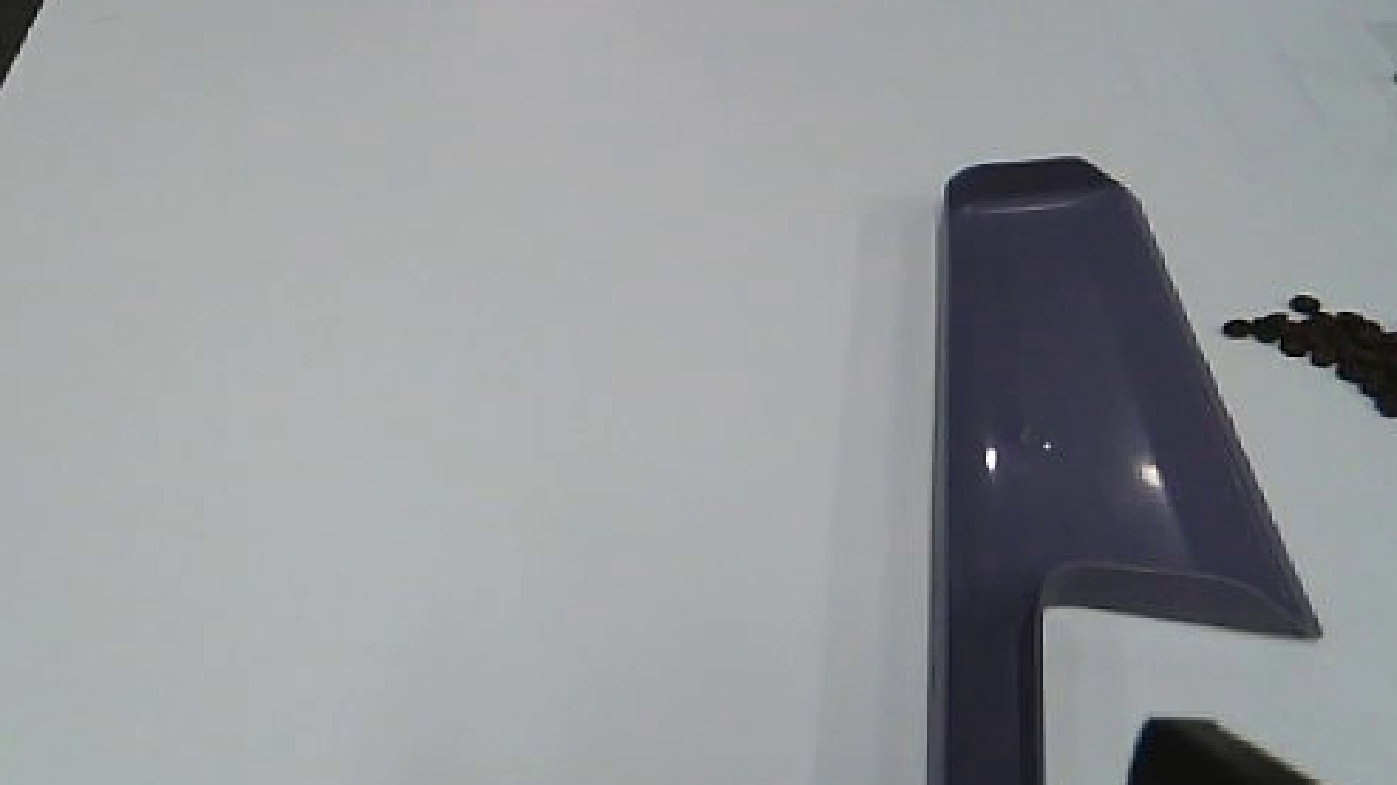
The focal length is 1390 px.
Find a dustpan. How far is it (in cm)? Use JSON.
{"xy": [1078, 454], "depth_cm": 45.8}
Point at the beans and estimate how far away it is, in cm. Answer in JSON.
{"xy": [1361, 349], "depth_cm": 49.5}
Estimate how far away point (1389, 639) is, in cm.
42.1
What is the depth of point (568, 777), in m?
0.394
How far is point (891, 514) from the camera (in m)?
0.453
